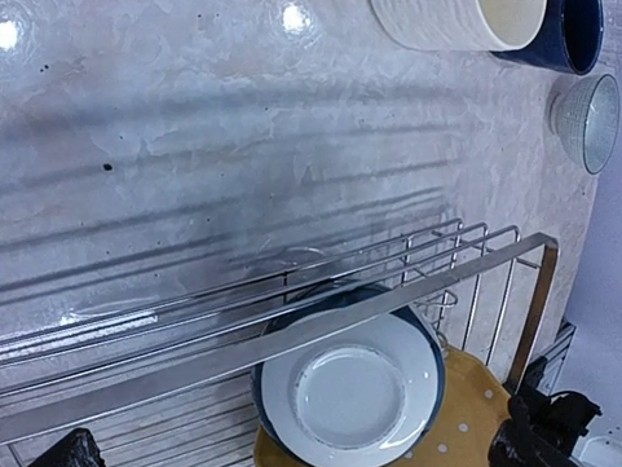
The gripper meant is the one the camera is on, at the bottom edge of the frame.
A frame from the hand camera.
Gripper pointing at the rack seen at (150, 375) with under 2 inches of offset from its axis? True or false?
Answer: False
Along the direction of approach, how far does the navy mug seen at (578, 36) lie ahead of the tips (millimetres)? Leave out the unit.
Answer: 289
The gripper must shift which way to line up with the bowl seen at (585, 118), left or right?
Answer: right
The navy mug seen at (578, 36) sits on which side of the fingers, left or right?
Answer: right
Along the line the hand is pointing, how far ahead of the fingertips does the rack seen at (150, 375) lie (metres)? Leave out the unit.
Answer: 0.061
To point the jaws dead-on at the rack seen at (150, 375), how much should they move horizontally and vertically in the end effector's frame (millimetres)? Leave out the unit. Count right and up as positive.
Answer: (-54, -37)
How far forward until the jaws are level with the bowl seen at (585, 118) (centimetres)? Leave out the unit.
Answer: 32.6
